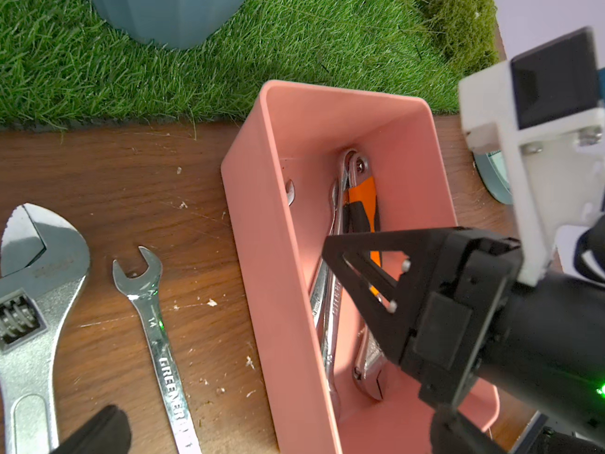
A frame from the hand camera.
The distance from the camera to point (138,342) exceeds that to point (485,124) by 3.8 cm.
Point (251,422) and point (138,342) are 9.7 cm apart.
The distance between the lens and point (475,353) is 13.4 cm.
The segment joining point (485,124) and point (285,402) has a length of 18.6 cm.
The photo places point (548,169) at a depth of 14.1 cm.
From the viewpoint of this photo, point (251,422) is 22.1 cm away.
